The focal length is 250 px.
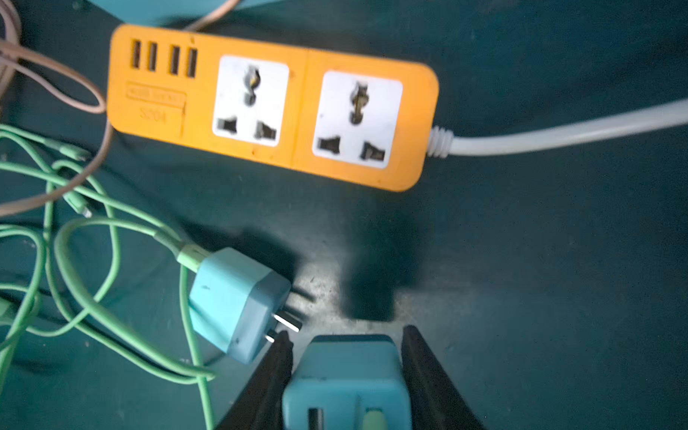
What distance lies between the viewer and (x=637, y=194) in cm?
12.2

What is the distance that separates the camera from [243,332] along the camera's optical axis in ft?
0.438

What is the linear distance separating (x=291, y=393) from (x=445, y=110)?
132mm

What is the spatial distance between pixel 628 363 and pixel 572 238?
0.215ft

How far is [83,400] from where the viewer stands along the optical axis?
0.192 m

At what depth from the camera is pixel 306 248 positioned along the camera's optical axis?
150 millimetres

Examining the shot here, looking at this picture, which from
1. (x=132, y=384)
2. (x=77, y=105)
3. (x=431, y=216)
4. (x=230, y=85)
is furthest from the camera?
(x=132, y=384)

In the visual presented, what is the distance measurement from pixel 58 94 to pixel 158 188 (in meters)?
0.092

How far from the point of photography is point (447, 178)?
134 mm

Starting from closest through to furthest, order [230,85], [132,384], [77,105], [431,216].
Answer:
1. [230,85]
2. [431,216]
3. [77,105]
4. [132,384]

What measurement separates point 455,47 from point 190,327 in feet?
0.639

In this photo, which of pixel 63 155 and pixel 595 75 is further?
pixel 63 155

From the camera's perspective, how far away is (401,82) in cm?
10.6

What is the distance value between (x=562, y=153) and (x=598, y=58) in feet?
0.137

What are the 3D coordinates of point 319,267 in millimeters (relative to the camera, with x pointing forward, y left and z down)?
(150, 14, 28)

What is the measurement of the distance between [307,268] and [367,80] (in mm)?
100

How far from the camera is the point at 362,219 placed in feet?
0.470

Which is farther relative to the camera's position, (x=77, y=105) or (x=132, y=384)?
(x=132, y=384)

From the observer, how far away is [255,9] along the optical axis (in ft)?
0.450

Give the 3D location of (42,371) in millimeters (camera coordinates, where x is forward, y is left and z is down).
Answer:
(196, 233, 112)

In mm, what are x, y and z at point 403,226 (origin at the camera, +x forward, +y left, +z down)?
(140, -33, 6)

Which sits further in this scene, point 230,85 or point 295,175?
point 295,175

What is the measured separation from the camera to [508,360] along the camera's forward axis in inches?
5.54
